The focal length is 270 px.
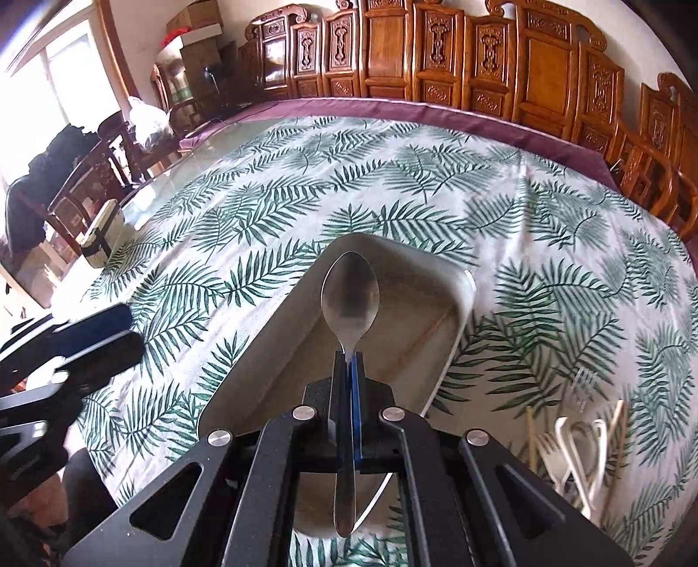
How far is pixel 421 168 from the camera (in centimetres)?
37.1

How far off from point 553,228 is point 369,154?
31.4 cm

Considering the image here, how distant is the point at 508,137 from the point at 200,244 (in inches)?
36.49

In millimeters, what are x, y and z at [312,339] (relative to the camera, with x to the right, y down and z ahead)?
(-30, 39, 230)

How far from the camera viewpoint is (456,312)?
0.714ft

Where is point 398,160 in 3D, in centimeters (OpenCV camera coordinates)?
(8.1, -21.6, 39.1)

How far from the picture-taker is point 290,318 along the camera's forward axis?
0.204m

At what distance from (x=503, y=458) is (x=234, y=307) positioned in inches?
10.53

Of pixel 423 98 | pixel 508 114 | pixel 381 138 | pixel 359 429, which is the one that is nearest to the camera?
pixel 359 429

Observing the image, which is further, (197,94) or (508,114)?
(197,94)

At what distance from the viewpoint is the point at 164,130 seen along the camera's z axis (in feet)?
3.844

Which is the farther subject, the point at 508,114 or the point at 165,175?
the point at 508,114

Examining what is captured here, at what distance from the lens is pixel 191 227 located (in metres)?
0.363

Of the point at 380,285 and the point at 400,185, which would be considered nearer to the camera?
the point at 380,285

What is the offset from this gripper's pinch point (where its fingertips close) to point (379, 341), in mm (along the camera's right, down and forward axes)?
(26, 2, 92)

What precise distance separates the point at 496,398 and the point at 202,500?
0.680ft

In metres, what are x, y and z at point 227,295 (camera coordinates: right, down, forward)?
(-0.133, 0.001, 0.276)

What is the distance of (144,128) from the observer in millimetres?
1081

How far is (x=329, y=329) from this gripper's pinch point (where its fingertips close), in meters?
0.105

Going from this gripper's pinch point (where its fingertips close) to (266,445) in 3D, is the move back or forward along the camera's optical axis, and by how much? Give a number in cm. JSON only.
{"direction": "back", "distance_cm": 6.5}

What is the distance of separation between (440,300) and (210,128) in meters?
1.487

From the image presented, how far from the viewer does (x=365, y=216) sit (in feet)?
1.043

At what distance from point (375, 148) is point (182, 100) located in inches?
66.23

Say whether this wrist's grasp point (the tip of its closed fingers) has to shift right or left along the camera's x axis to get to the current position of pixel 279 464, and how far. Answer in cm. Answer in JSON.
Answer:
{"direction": "left", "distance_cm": 1.9}

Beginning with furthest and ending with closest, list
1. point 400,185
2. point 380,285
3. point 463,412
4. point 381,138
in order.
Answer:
point 381,138 > point 400,185 > point 380,285 > point 463,412

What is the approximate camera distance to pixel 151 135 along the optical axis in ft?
3.689

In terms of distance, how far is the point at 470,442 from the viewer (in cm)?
6.3
